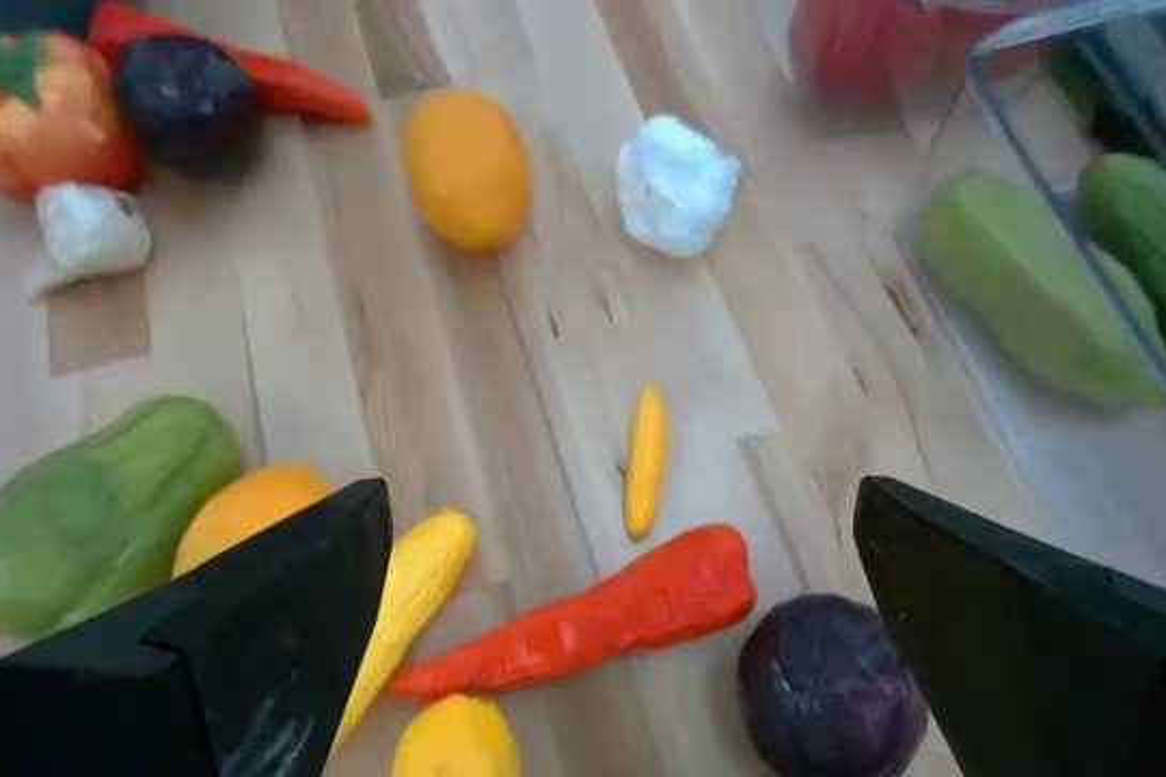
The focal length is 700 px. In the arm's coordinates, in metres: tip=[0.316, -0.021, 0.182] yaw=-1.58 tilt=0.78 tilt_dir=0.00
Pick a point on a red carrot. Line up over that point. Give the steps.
Red carrot: pixel (584, 618)
Going straight down, the gripper lands at: (593, 622)
Offset right in the image ≈ -0.003 m
Offset up in the image ≈ 0.002 m
Image right, in the arm's axes = (cos(yaw), sin(yaw)) = (cos(-1.58), sin(-1.58)) = (-0.009, -1.000)
Image up, in the arm's axes = (-sin(yaw), cos(yaw)) = (1.000, -0.009)
Move = offset right × image right + offset up × image up = -0.003 × (-0.009, -1.000) + 0.002 × (1.000, -0.009) = (0.002, 0.003) m
Target = tip + move = (0.316, -0.021) + (0.002, 0.003) = (0.318, -0.018) m
Distance to move = √(0.002² + 0.003²) = 0.004 m
Lined up to begin with (within 0.02 m)? 0.004 < 0.02, so yes
